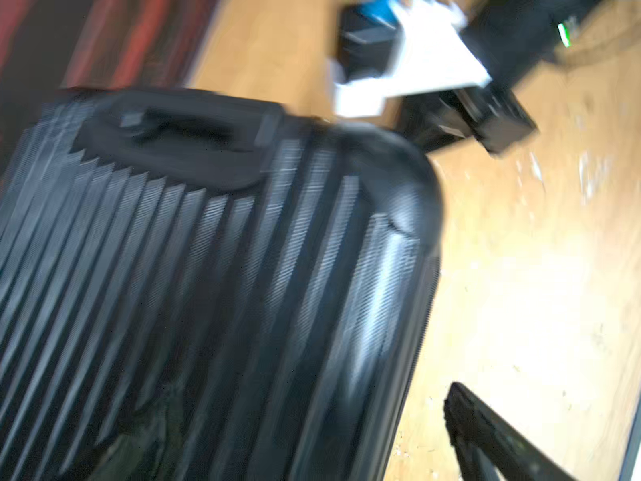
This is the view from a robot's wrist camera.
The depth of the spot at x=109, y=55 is 41.4 centimetres.
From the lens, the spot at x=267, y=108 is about 15.7 centimetres away.
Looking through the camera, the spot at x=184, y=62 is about 51.2 centimetres away.
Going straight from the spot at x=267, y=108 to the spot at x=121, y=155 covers 11.1 centimetres.
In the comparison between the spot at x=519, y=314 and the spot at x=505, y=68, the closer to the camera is the spot at x=505, y=68.
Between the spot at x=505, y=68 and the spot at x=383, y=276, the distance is 13.9 centimetres.
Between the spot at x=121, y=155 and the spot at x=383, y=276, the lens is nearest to the spot at x=383, y=276.
